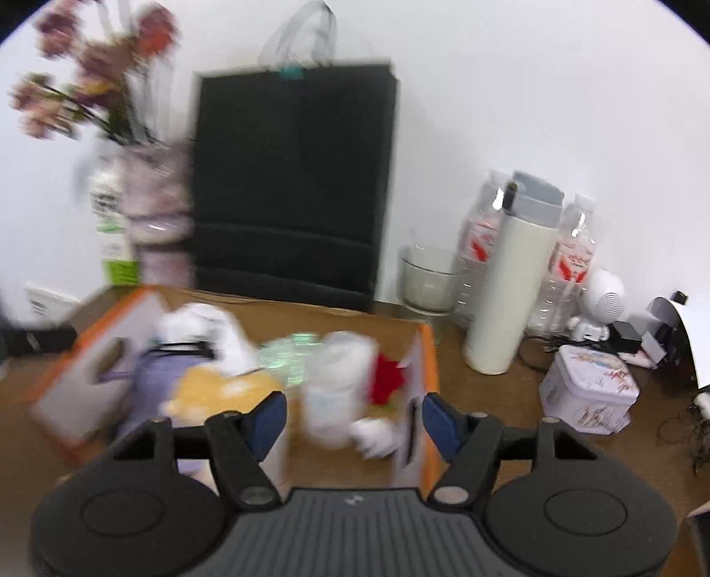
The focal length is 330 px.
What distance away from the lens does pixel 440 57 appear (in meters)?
0.31

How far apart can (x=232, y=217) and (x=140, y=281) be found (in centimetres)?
25.5

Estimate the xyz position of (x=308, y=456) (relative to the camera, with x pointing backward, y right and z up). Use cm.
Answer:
(-26.0, -4.2, -11.7)

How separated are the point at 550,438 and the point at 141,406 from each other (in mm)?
329

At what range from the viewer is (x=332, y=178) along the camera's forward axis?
12.94 inches

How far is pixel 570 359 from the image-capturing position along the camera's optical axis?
30.5cm

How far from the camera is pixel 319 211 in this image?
1.149 ft

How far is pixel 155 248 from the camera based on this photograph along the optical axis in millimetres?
414

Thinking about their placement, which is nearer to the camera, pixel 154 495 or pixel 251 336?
pixel 154 495

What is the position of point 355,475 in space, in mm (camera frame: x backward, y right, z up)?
(-250, -2, -128)

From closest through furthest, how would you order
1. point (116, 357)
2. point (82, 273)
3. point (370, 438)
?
point (370, 438) < point (116, 357) < point (82, 273)

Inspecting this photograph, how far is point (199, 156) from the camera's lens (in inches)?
13.35

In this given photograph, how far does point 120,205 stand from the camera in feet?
1.32

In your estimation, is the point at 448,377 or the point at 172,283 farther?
the point at 172,283

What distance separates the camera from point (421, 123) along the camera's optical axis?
37.0 centimetres

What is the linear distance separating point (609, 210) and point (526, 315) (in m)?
0.24

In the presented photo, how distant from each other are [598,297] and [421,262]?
26.4cm

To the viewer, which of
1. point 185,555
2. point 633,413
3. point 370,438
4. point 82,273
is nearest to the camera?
point 185,555

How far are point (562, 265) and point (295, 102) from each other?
388 millimetres

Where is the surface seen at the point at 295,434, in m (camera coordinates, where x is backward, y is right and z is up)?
(-0.278, -0.055, -0.103)

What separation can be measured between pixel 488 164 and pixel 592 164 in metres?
0.16

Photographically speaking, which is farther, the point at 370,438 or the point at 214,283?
the point at 214,283

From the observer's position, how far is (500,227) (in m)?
0.31
